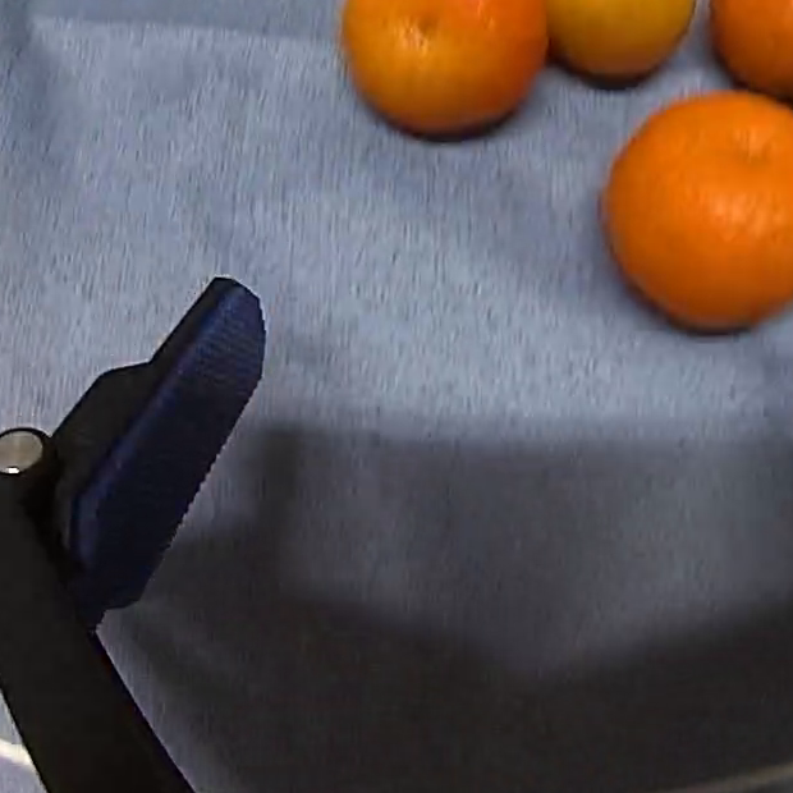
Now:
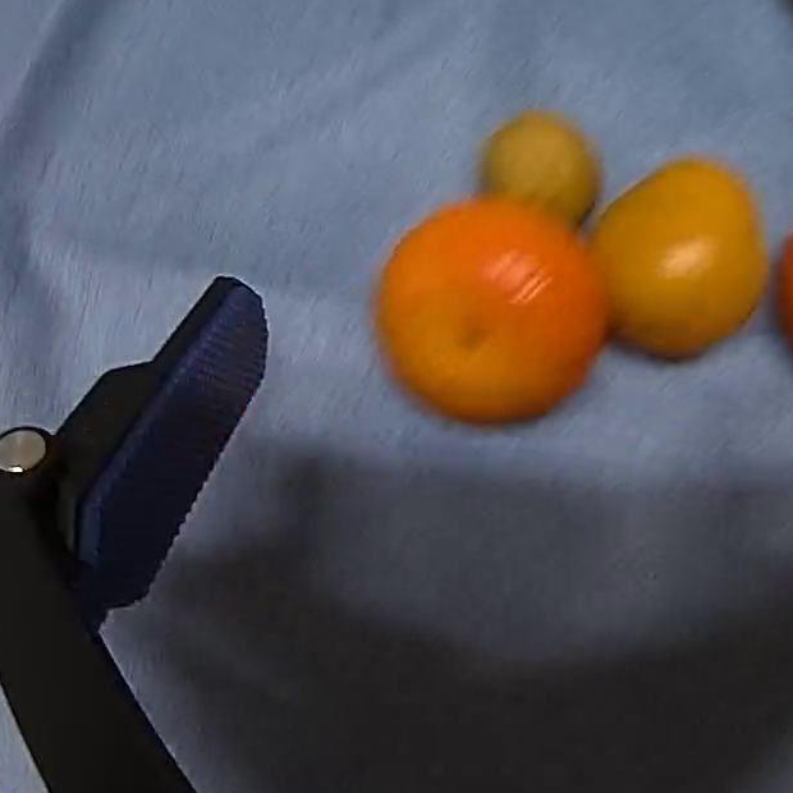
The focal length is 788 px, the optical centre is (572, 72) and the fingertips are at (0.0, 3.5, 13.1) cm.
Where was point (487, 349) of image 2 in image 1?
[436, 38]
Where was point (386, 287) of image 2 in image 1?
out of view
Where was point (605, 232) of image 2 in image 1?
out of view
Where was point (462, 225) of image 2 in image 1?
out of view
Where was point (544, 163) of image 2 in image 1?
out of view
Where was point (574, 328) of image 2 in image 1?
[516, 24]
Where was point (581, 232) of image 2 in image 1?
out of view
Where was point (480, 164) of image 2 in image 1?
out of view
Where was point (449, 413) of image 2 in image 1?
[407, 127]
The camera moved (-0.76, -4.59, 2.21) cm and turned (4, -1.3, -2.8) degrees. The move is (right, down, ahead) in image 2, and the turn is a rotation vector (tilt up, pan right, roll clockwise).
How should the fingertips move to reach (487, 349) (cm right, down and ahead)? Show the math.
Match in image 1: (436, 38)
Lens distortion: small
Corrected for the turn = (436, 38) rotated by (-4, 1.3, 2.8) degrees = (455, 87)
Parallax in y = 87 - 349 = -262 px
Pixels from centre = 87 - 72 = 15 px
Depth = (focal length × move down - pixels from centre × move ahead) / parallax = (788 × (-4.59) - 15 × 2.21) / (-262) = (-3616.92 - 33.15) / (-262) = -3650.07 / (-262) = 13.9 cm
Right of the camera ≈ -1.6 cm
Down from the camera ≈ 5.1 cm
From the fingertips = (right, down, depth) - fingertips = (-1.6, 5.1, 13.9) - (0.0, 3.5, 13.1) = (-1.6, 1.6, 0.8) cm
If I closed now, would that point be between the fingertips? no
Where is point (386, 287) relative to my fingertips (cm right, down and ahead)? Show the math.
Match in image 1: out of view, so can't triangulate
Estimated depth ≈ 13.9 cm
Right of the camera ≈ -3.4 cm
Down from the camera ≈ 4.0 cm
From the fingertips = (right, down, depth) - fingertips = (-3.4, 4.0, 13.9) - (0.0, 3.5, 13.1) = (-3.4, 0.5, 0.8) cm
If I closed now, would that point be between the fingertips? maybe
